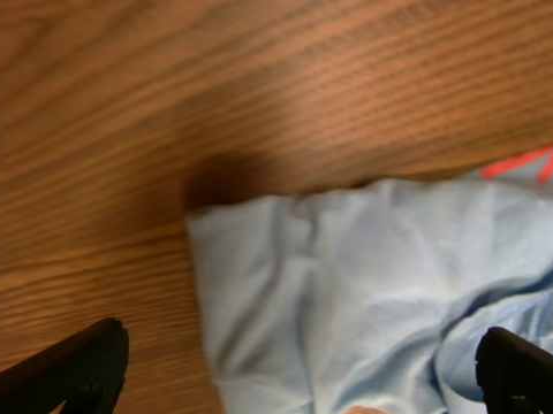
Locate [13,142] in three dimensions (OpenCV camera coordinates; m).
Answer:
(-0.141, -0.035, 0.210)

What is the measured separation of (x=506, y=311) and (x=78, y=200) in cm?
27.5

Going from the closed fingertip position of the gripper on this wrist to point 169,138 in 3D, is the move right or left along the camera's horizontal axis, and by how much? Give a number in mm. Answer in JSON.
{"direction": "left", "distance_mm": 65}

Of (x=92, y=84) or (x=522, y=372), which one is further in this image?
(x=92, y=84)

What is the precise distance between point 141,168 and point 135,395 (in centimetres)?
14.8

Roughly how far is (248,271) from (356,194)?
80 millimetres

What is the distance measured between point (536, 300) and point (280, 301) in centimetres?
17.1

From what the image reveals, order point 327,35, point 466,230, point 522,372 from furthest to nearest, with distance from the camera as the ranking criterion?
point 466,230
point 327,35
point 522,372

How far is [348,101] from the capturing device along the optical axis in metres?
0.208

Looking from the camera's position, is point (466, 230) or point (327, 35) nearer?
point (327, 35)

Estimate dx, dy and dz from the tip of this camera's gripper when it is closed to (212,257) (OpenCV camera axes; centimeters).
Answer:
(-4.4, -0.4, 13.2)

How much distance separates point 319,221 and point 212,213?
0.207 ft

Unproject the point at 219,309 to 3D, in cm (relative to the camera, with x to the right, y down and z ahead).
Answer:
(-3.5, 6.4, 23.5)

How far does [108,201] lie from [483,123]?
22.2 centimetres

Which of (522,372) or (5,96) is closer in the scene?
(522,372)

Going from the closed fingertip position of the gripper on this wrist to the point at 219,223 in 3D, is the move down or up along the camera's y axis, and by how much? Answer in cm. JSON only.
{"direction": "up", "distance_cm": 2.4}

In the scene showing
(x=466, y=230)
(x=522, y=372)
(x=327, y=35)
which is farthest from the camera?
(x=466, y=230)

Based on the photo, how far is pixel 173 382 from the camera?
0.808 feet

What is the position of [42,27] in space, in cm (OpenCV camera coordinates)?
(-11.8, -9.1, 19.8)

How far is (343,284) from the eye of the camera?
9.13 inches

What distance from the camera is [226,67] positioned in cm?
20.3

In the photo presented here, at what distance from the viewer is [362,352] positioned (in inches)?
9.57

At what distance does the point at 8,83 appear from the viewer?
0.668ft

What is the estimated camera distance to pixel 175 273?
0.751ft

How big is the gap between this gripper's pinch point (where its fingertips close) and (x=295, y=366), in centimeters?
16.7

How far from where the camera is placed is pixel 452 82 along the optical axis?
206mm

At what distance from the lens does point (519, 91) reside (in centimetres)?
20.8
